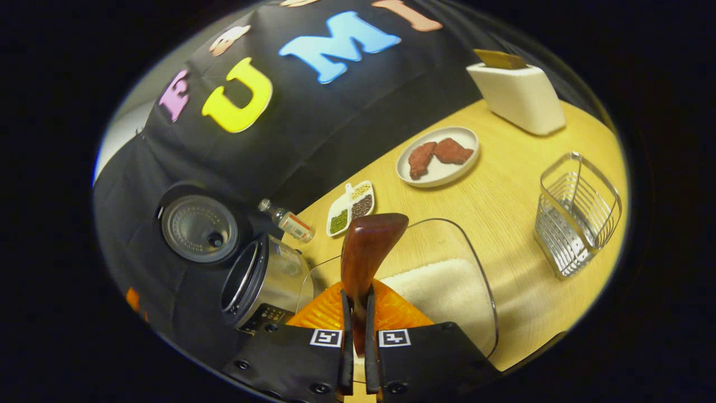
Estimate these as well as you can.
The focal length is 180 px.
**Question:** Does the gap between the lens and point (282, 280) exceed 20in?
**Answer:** No

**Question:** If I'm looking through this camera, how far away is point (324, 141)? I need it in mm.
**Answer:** 616

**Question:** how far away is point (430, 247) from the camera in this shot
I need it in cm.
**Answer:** 26.5

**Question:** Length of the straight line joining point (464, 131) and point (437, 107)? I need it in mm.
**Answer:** 266

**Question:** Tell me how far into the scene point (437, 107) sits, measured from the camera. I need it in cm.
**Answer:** 51.8

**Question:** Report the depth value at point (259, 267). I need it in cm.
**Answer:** 23.8

